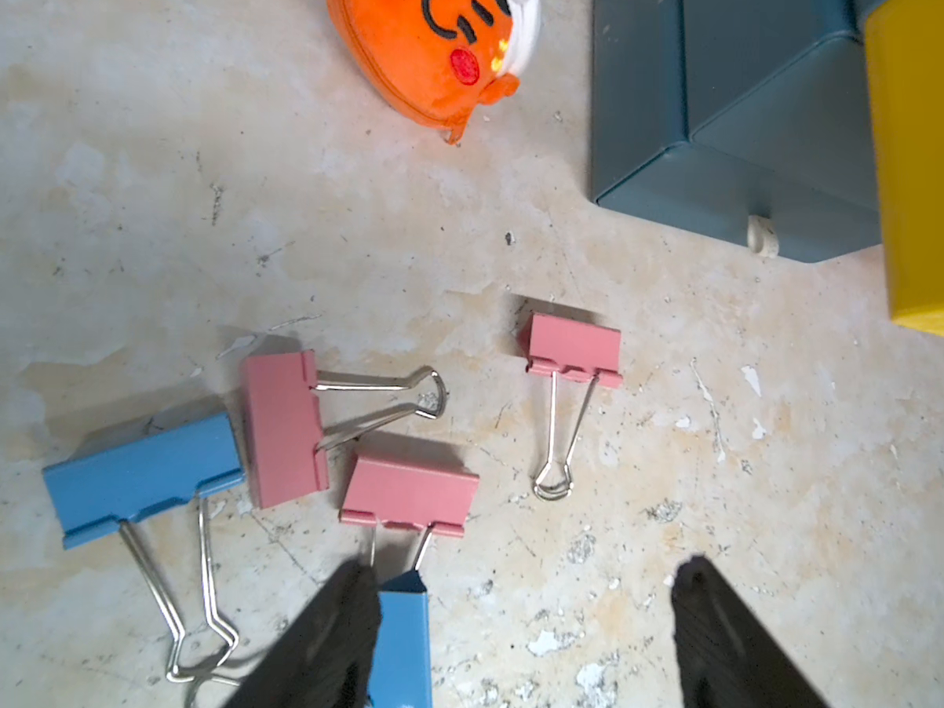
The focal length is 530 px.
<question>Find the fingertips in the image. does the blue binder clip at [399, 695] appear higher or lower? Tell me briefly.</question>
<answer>The blue binder clip at [399, 695] is lower in the image.</answer>
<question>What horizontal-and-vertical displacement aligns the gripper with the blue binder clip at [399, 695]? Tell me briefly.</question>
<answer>5.0 centimeters to the left and 12.3 centimeters down, roughly.</answer>
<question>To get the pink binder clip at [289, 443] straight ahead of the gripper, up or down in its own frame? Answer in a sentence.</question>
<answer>To aim directly at the pink binder clip at [289, 443], the end effector must shift, in its own frame, down.</answer>
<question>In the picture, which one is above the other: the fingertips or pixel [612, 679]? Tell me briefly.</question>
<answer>The fingertips appear above pixel [612, 679] in the picture.</answer>
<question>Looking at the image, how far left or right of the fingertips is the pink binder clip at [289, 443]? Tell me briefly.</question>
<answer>Maybe 9.1 centimeters to the left.</answer>
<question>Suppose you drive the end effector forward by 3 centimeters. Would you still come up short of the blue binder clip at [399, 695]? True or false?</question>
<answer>true</answer>
